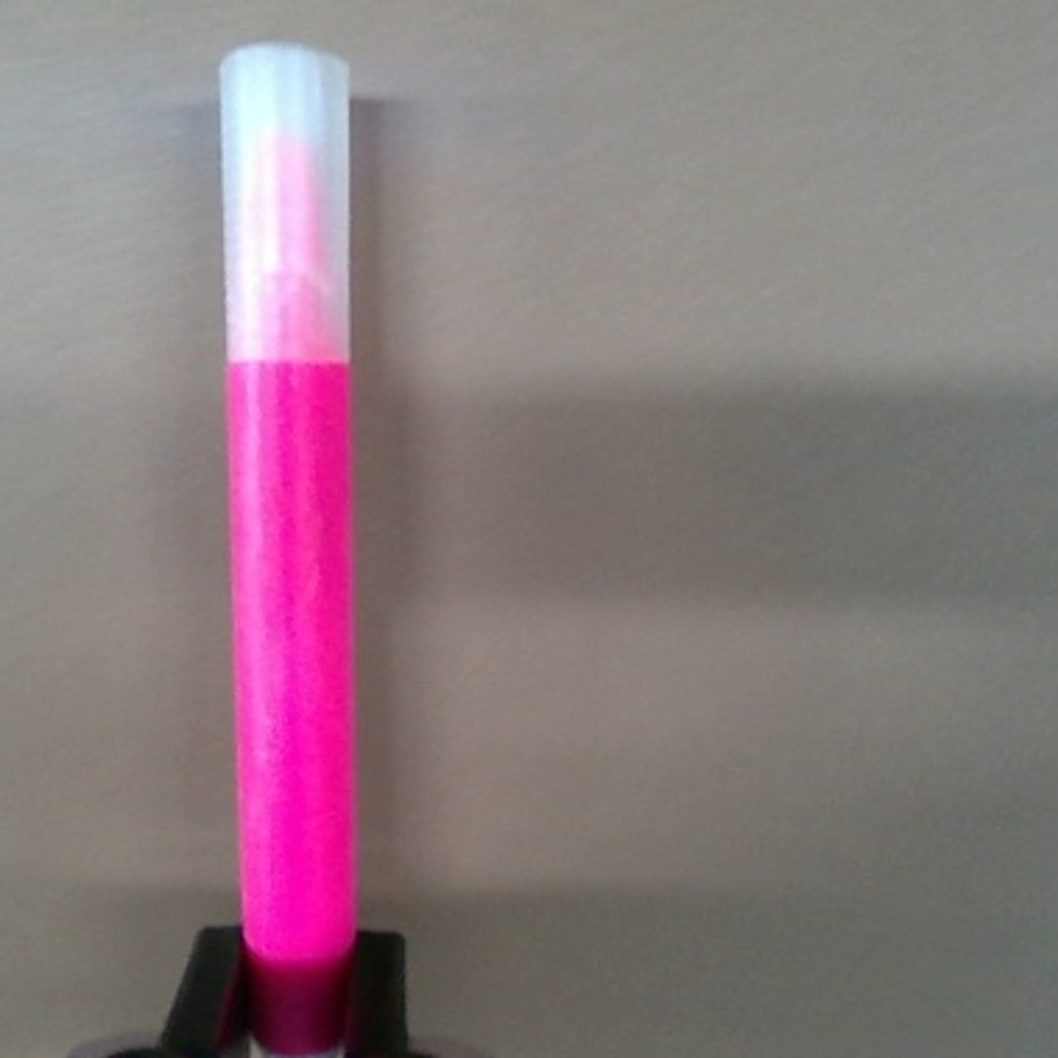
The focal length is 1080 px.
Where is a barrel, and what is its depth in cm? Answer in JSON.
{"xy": [300, 716], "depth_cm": 13.4}
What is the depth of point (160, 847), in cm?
17.0
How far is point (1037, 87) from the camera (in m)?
0.131
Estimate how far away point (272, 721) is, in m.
0.134
